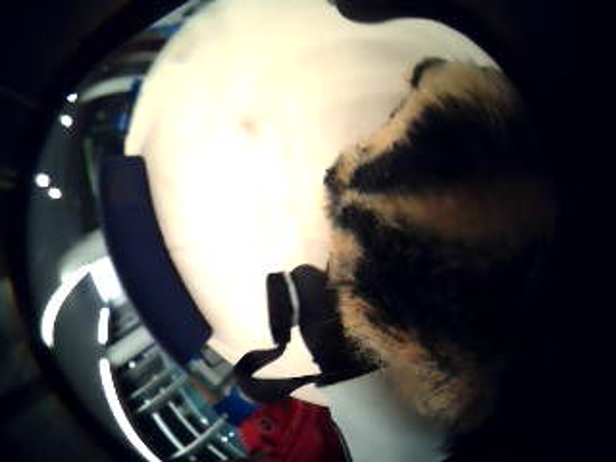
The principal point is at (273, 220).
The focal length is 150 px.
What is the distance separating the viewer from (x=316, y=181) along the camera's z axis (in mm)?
88

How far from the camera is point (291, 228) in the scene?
0.341 ft

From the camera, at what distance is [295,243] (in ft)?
0.346

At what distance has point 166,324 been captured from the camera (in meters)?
0.159

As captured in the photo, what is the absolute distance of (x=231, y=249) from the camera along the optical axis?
0.137m

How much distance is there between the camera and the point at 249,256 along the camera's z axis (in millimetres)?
129

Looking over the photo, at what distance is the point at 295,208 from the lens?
0.325 ft

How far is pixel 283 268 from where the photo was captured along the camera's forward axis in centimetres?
11.5

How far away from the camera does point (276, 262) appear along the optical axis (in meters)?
0.117
